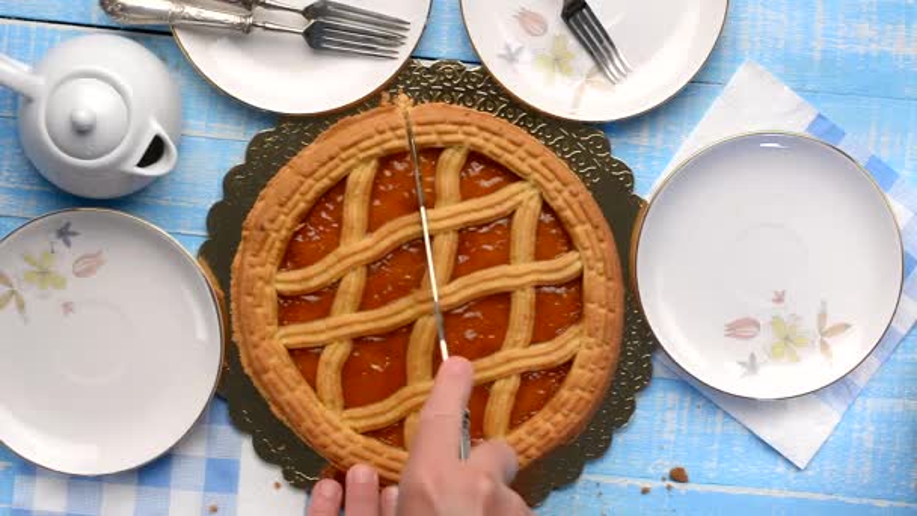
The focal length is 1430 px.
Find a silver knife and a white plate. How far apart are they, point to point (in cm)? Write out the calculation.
Silver knife: pixel (433, 278), depth ≈ 100.3 cm
White plate: pixel (769, 266), depth ≈ 105.3 cm
Difference across the image ≈ 24.7 cm
Depth difference = 105.3 − 100.3 = 5.0 cm
Distance = √(difference across the image² + depth difference²) = √(24.7² + 5.0²) = 25.2 cm
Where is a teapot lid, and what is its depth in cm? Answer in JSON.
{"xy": [86, 118], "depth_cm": 93.1}
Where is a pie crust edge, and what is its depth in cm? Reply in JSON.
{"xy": [337, 168], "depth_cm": 101.0}
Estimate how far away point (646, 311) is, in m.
1.038
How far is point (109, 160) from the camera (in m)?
0.950
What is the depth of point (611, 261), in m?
1.024
